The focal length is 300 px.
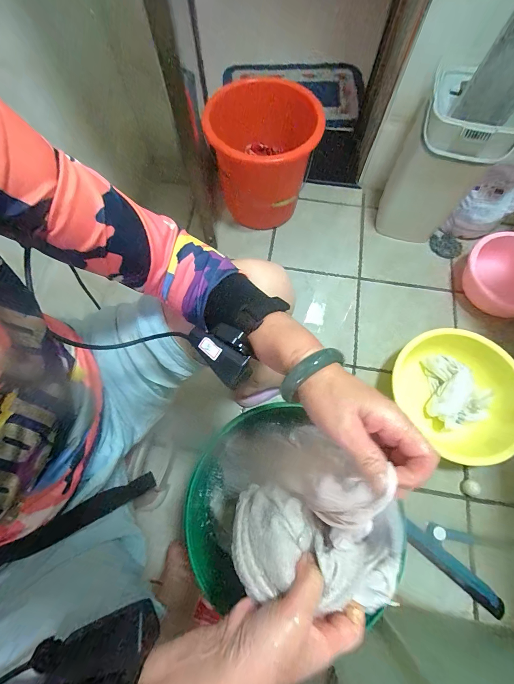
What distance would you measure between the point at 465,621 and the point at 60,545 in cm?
84.9

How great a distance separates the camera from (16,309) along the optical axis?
0.242 m

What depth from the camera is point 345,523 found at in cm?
23.6

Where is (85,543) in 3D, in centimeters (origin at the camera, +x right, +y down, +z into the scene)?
(-22.0, 25.8, 37.9)

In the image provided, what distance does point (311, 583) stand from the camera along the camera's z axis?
0.245 meters

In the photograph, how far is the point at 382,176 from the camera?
3.305 feet

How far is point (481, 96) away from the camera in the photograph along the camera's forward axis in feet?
2.179

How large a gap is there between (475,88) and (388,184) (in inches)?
12.81

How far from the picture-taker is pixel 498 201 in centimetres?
89.4

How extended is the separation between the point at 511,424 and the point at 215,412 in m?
0.733

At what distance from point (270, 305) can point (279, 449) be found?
0.314 metres

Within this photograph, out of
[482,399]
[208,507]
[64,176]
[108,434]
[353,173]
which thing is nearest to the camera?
[64,176]

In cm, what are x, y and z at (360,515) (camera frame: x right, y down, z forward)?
(7.9, 13.3, 22.6)

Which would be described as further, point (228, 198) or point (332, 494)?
point (228, 198)

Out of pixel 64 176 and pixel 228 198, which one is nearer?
pixel 64 176

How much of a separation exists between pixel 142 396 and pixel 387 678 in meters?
0.596

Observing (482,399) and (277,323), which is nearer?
(277,323)

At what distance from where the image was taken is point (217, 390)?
821 mm

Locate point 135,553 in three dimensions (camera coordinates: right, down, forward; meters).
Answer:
(-0.167, 0.291, 0.406)

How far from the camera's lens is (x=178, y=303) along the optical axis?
350mm

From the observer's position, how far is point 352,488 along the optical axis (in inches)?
9.38

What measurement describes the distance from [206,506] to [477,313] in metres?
0.955

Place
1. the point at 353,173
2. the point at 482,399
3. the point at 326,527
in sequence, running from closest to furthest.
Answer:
the point at 326,527
the point at 482,399
the point at 353,173
